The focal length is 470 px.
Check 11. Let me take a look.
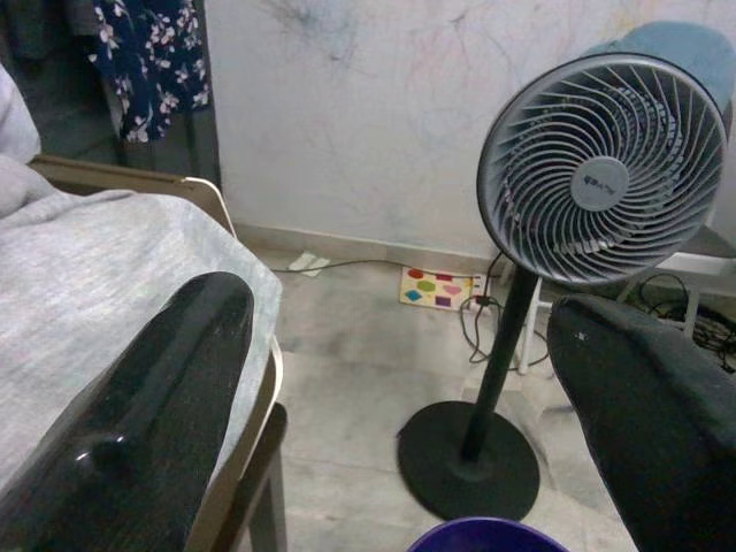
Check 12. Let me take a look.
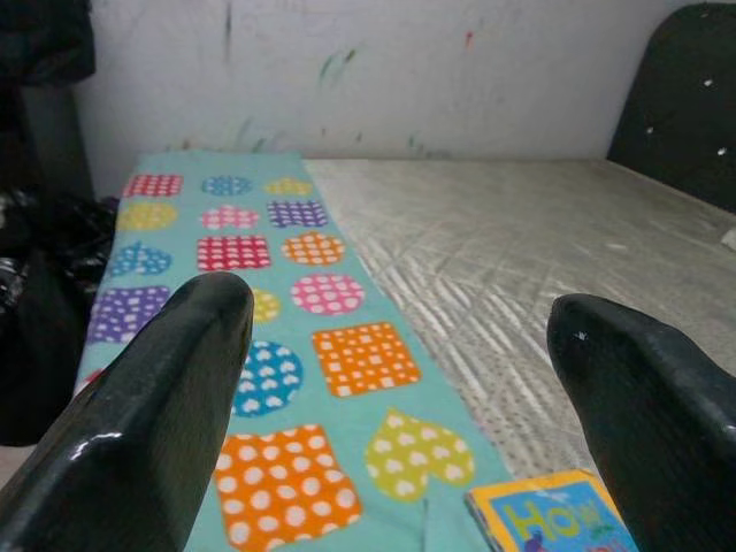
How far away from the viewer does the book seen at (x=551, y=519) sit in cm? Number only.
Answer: 45.8
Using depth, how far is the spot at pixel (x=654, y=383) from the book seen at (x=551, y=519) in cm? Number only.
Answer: 46.8
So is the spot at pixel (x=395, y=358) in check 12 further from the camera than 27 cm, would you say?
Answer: yes
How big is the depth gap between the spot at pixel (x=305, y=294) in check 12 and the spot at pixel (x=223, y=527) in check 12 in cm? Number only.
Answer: 33.0
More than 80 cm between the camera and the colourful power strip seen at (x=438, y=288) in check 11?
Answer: yes
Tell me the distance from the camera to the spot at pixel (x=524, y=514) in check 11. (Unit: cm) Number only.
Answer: 84.6
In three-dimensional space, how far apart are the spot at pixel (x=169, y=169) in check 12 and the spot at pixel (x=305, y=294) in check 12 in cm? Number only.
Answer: 60.2
